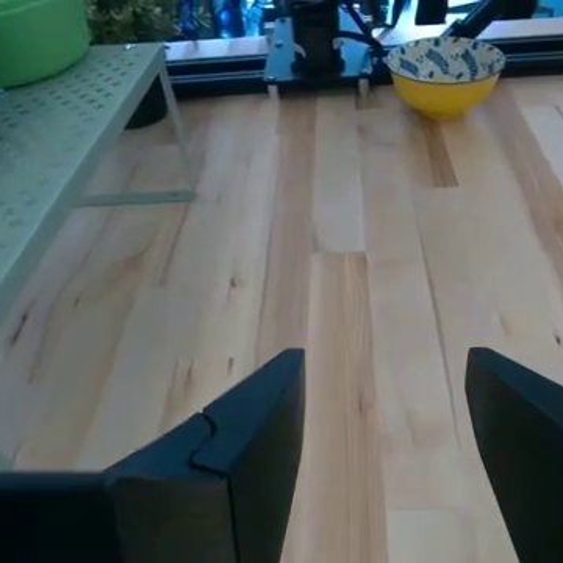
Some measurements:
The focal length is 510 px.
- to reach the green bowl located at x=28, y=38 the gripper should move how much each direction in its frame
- left by 20.5 centimeters, up by 9.4 centimeters and forward by 24.7 centimeters
